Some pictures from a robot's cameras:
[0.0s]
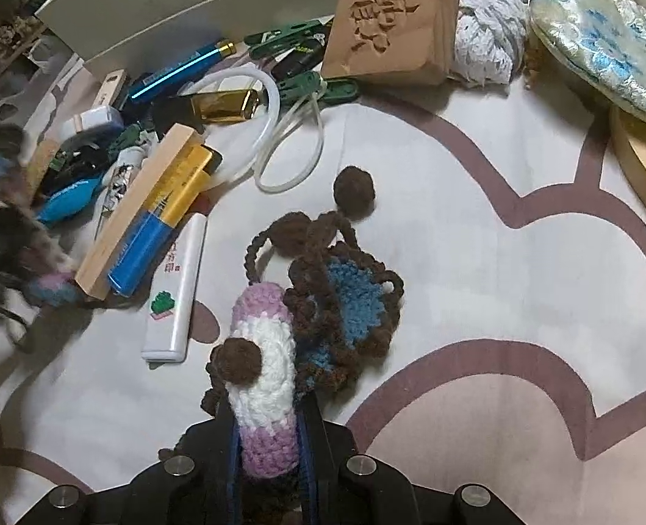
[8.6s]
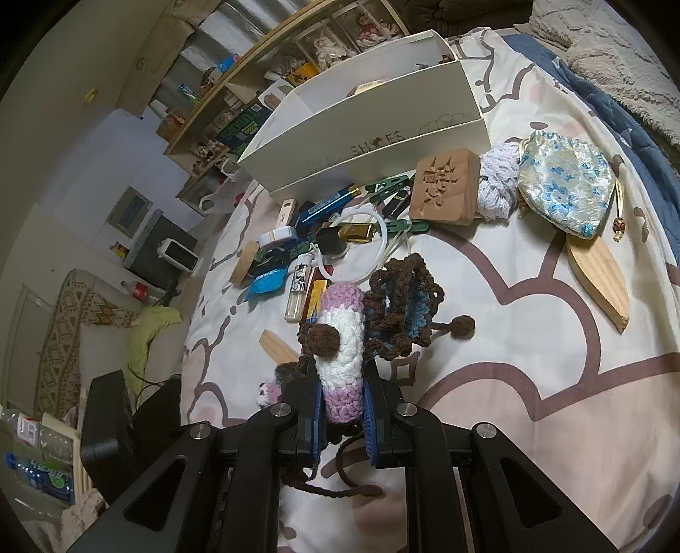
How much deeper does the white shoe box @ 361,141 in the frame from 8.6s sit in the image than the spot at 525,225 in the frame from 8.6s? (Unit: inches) The white shoe box @ 361,141 in the frame from 8.6s sits 3.4 inches further back.
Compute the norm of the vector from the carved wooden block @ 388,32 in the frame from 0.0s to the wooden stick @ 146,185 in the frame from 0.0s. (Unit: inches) Estimated: 5.3 inches.
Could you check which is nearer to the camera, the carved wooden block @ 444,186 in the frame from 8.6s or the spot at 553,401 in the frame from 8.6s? It's the spot at 553,401 in the frame from 8.6s.
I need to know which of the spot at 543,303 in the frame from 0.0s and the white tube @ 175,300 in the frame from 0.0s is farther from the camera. It's the white tube @ 175,300 in the frame from 0.0s.
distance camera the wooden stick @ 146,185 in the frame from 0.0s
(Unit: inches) Looks like 6.4 inches.
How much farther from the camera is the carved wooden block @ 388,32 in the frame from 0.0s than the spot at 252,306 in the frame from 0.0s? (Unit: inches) Something like 1.7 inches.
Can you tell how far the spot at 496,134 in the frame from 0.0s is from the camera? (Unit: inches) About 5.6 inches from the camera.
